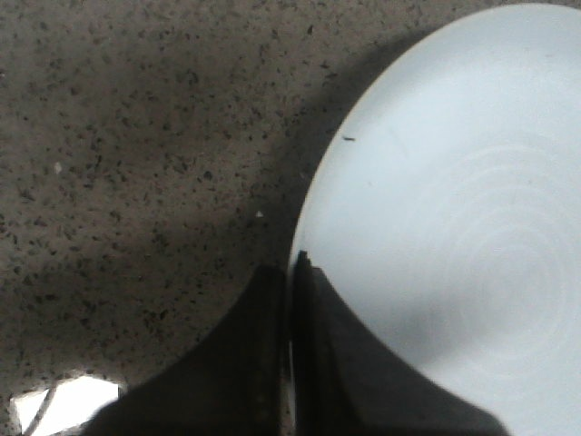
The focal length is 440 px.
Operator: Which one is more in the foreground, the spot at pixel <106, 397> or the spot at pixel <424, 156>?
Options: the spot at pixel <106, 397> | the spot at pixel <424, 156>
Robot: the spot at pixel <106, 397>
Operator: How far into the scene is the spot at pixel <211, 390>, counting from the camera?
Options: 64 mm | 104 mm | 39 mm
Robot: 64 mm
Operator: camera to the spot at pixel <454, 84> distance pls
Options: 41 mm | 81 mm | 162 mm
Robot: 162 mm
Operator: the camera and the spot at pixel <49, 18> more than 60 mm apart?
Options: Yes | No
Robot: Yes
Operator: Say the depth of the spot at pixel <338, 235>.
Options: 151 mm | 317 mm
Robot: 151 mm
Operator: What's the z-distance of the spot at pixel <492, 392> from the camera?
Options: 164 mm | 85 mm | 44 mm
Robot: 164 mm
